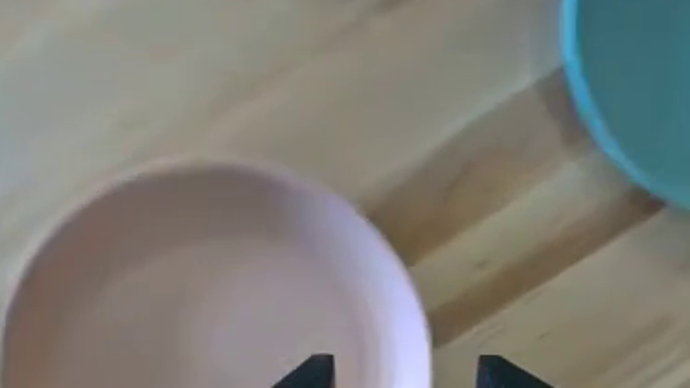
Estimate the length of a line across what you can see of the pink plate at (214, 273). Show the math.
Real size ≈ 19.3 cm
Edge pixels: (10, 303), (430, 383)
Size in pixels = √((430 − 10)² + (383 − 303)²) = 428 px
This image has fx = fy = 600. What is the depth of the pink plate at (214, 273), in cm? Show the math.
Distance from the camera = focal length × real size / size in pixels = 600 × 19.3 / 428 = 27.1 cm
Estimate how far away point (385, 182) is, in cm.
28.9
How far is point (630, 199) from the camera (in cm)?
29.9
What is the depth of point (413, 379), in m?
0.28
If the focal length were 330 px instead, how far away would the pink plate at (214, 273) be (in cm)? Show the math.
Distance from the camera = focal length × real size / size in pixels = 330 × 19.3 / 428 = 14.9 cm
